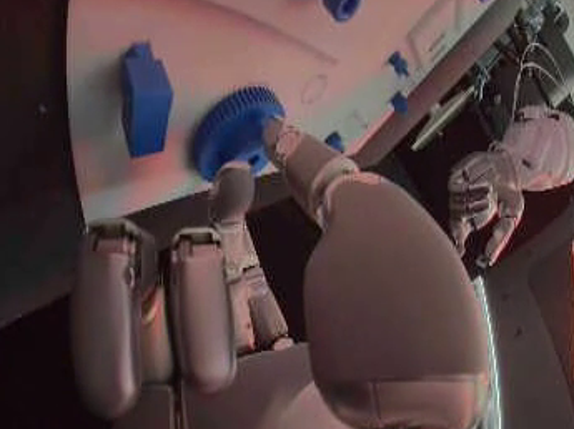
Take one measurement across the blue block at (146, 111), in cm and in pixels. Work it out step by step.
Physical size ≈ 3.2 cm
Edges: (146, 42), (146, 157)
Apparent size = 157 - 42 = 115 px
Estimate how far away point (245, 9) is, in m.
0.067
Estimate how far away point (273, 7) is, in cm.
7.3
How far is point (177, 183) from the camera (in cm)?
13.2
